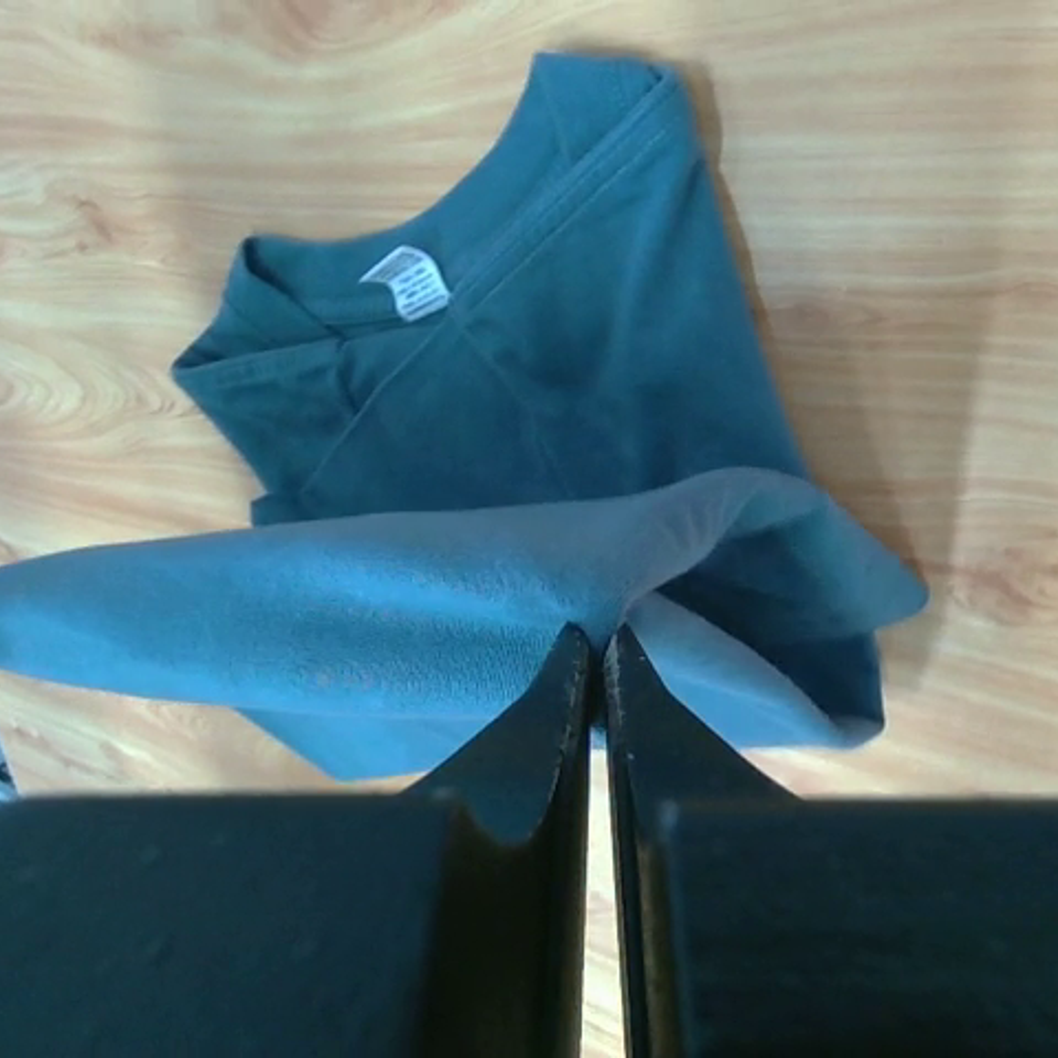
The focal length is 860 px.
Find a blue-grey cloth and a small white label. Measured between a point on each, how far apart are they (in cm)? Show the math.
Blue-grey cloth: pixel (521, 461), depth ≈ 31.7 cm
Small white label: pixel (408, 270), depth ≈ 31.2 cm
Difference in the image plane ≈ 8.1 cm
Depth difference = 31.7 − 31.2 = 0.5 cm
Straight-line distance = √(difference in the image plane² + depth difference²) = √(8.1² + 0.5²) = 8.1 cm
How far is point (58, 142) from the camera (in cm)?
38.5
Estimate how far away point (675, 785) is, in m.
0.079
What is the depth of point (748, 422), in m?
0.272
